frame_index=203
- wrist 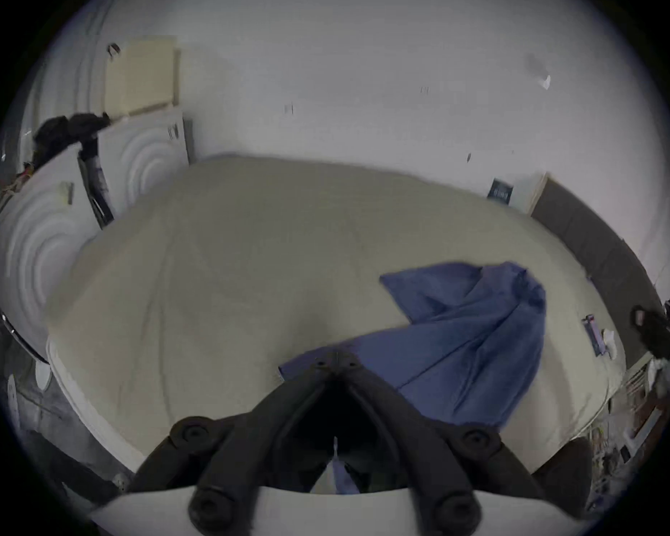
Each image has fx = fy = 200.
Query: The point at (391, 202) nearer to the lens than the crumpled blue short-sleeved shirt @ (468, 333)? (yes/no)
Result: no
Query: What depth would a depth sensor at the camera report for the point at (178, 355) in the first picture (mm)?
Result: 208 millimeters
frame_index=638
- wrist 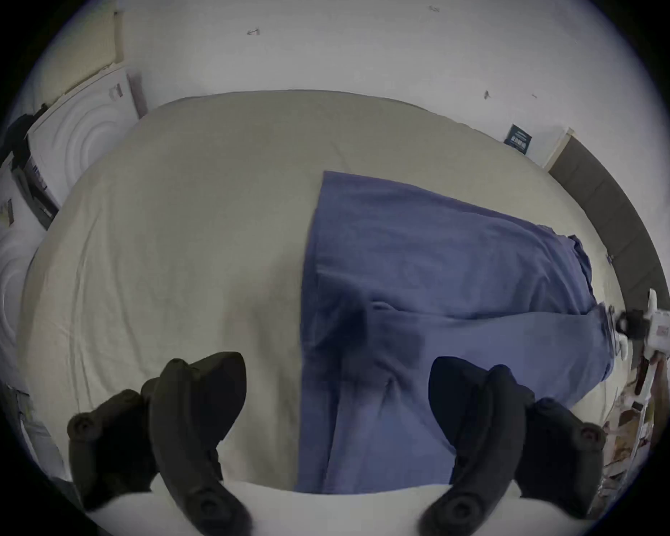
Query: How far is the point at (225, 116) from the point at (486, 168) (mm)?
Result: 636 millimeters
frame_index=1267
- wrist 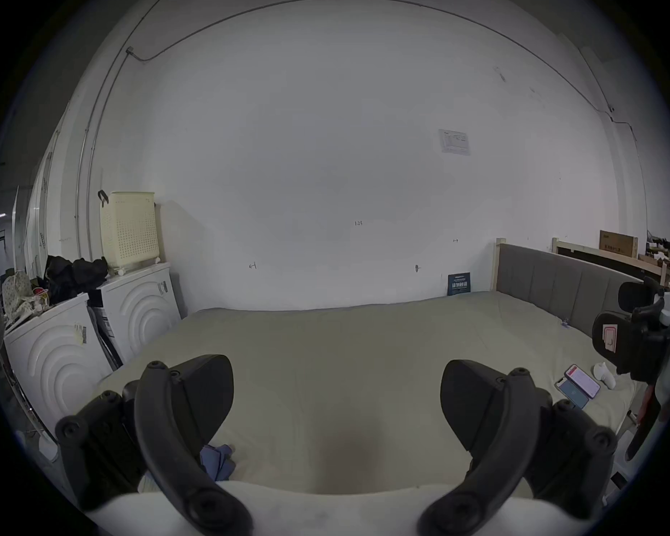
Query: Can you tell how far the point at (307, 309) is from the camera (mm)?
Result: 1198 millimeters
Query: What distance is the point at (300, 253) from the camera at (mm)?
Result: 1137 millimeters
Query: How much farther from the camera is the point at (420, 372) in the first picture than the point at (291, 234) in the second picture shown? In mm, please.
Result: 38 millimeters
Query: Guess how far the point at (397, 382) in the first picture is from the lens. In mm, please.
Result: 218 millimeters
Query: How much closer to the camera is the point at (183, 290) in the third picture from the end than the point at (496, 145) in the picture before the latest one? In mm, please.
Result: 279 millimeters
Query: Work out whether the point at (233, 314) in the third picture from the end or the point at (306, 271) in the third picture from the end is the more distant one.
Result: the point at (306, 271) in the third picture from the end
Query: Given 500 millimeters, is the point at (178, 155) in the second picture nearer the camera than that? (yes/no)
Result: yes
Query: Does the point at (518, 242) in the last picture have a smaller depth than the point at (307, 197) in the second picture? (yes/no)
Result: no
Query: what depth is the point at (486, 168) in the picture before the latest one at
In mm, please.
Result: 360 millimeters
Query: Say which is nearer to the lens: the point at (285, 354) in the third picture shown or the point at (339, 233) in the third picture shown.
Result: the point at (285, 354) in the third picture shown
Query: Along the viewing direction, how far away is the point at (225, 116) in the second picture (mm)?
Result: 355 millimeters
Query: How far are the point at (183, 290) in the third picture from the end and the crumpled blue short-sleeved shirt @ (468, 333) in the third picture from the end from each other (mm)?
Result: 461 millimeters
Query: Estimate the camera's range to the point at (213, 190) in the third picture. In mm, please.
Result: 1059 millimeters
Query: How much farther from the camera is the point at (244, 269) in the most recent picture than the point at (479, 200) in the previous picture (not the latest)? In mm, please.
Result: 892 millimeters
